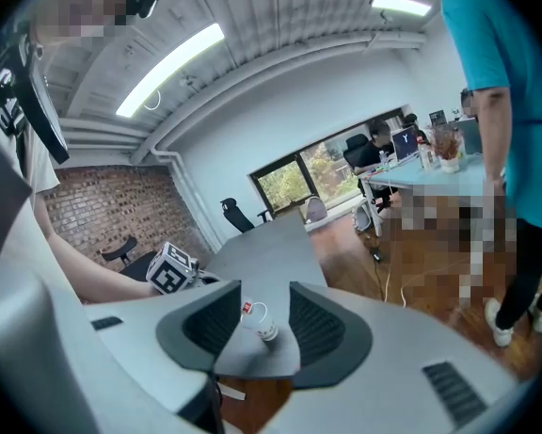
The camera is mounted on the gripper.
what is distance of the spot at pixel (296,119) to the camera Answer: 208 cm
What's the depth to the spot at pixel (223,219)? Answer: 258 cm
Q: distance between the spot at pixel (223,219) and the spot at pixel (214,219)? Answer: 18 cm
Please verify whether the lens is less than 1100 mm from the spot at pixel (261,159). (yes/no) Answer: No
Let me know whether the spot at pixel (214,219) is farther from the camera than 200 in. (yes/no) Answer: No
